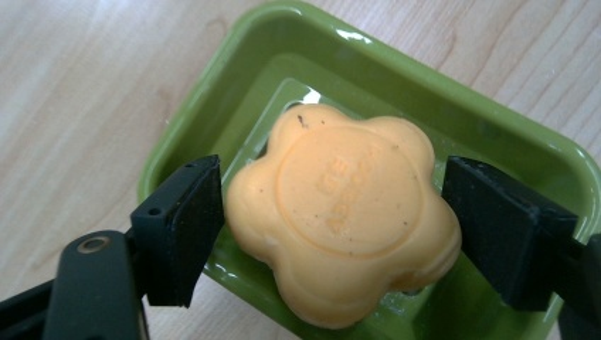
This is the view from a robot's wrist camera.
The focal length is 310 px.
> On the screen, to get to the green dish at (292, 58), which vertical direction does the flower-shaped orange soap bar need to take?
up
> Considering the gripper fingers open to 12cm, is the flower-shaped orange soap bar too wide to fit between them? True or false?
false
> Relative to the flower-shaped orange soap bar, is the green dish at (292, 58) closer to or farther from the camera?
farther
